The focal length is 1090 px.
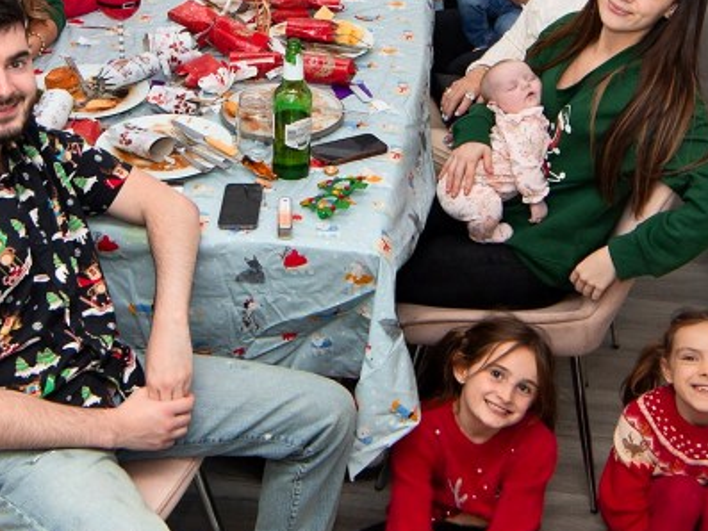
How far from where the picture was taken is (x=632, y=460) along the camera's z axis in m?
2.05

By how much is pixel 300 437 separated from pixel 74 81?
0.85 metres

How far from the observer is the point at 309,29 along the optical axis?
7.54 ft

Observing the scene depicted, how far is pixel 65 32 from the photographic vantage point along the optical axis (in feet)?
7.88

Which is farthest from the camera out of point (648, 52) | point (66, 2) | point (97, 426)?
point (66, 2)

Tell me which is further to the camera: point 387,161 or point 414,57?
point 414,57

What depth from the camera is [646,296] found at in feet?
9.53

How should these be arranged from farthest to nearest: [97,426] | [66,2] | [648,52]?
[66,2] > [648,52] > [97,426]

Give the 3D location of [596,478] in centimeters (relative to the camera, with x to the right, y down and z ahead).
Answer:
(50, 44, 235)

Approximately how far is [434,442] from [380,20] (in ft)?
3.34

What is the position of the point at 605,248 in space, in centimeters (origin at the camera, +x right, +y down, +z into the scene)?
(46, -3, 201)

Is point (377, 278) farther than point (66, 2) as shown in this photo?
No

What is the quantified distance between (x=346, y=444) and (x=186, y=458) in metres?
0.27

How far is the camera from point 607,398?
8.48ft

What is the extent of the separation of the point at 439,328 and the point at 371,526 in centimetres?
39

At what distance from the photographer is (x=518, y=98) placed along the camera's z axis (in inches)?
82.7

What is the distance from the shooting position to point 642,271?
198 cm

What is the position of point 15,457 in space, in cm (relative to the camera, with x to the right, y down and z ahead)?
(-49, 28, 159)

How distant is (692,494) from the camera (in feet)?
6.46

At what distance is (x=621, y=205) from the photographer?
2070 millimetres

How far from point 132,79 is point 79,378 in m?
0.68

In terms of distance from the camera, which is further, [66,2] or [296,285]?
[66,2]

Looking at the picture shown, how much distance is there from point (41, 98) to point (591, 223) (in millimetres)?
1055
